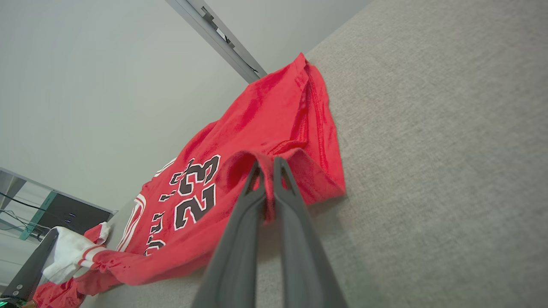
The range from the camera to the spot at pixel (x=108, y=19) is 49.7 centimetres.
Taking depth into account, the spot at pixel (x=371, y=54) and the spot at pixel (x=492, y=58) are 9.8 centimetres apart.
The direct distance between the spot at pixel (x=69, y=79) and the spot at pixel (x=108, y=19) works out to 23.5 centimetres.
